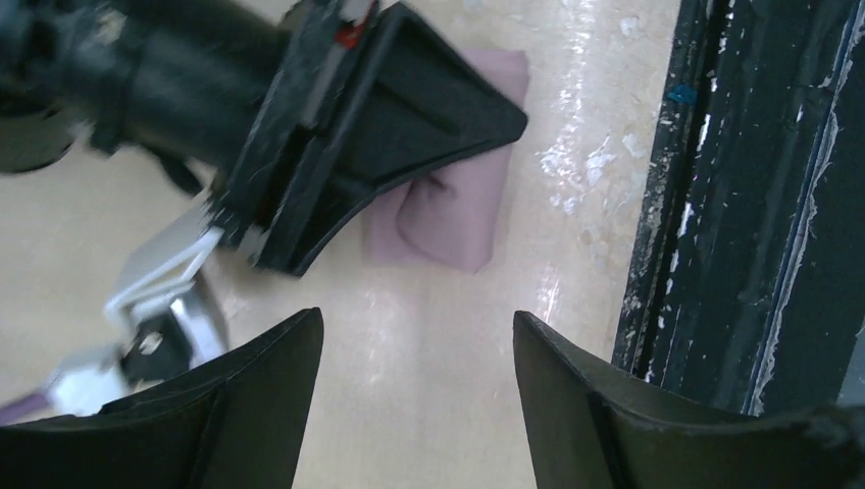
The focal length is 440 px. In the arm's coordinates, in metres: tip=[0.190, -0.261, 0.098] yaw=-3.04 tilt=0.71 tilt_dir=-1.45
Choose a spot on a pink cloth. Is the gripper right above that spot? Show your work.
Pink cloth: at (430, 219)
Spot straight below the gripper: (425, 271)
Error right in the picture: about 0.003 m
Error up in the picture: about 0.030 m
Picture right, in the arm's axes = (cos(yaw), sin(yaw)) = (cos(-3.04), sin(-3.04)) = (-0.995, -0.101)
Picture up, in the arm's axes = (-sin(yaw), cos(yaw)) = (0.101, -0.995)
Move = error right * picture right + error up * picture up = 0.003 * (-0.995, -0.101) + 0.030 * (0.101, -0.995) = (0.000, -0.030) m
Target = tip + move = (0.190, -0.261) + (0.000, -0.030) = (0.190, -0.291) m
Distance to move = sqrt(0.000^2 + (-0.030)^2) = 0.030 m
Lined up (within 0.02 m)? 0.030 >= 0.02, so no
